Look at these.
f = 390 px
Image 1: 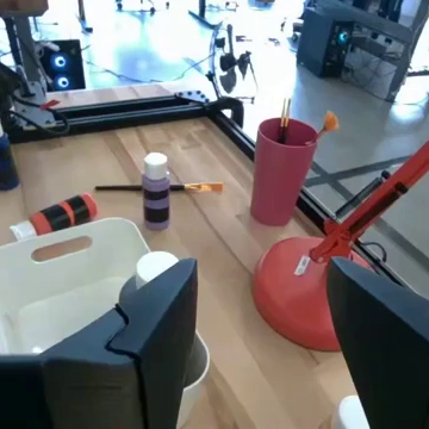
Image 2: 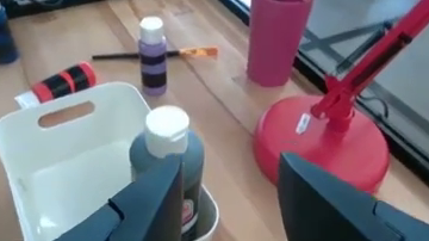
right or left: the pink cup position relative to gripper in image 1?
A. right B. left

A

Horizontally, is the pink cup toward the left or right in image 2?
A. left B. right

B

